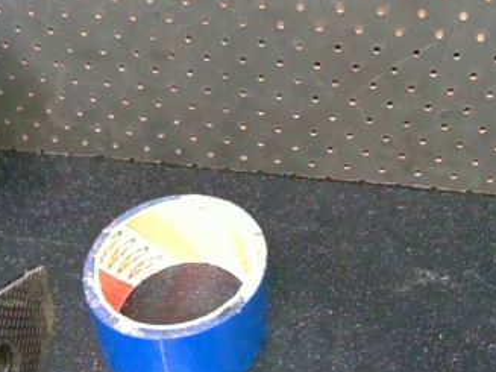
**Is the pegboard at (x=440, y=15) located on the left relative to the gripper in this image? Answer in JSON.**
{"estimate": false}

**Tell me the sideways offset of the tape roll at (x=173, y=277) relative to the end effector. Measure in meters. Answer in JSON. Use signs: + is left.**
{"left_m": 0.066}

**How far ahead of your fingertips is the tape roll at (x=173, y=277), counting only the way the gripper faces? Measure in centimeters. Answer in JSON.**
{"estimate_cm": 13.9}

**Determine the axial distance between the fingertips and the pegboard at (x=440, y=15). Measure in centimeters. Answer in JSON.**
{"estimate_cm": 23.6}

